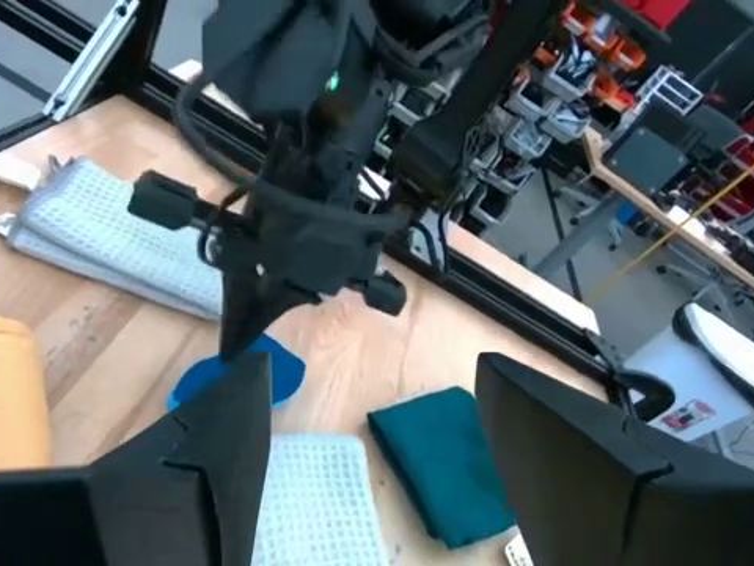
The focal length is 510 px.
- A vertical partition drawn in the image halfway between the white tag located at (2, 222) and the blue sponge located at (288, 387) splits the picture in two. Which part holds the blue sponge located at (288, 387): left or right?
- Right.
- If you nudge a selection box from the blue sponge located at (288, 387) to the white tag located at (2, 222) on this image using arrow keys, do you press left or right?
- Left.
- If this image loads line by line from the bottom up, which of the blue sponge located at (288, 387) or the white tag located at (2, 222) appears on screen first?
- The blue sponge.
- If a grasp were aimed at the exact centre of this view, on which side of the grey cloth located at (77, 230) would the gripper close, left or right?
- Right.
- If you stood in front of the camera looking at it, would the grey cloth located at (77, 230) be on your left?
- No.
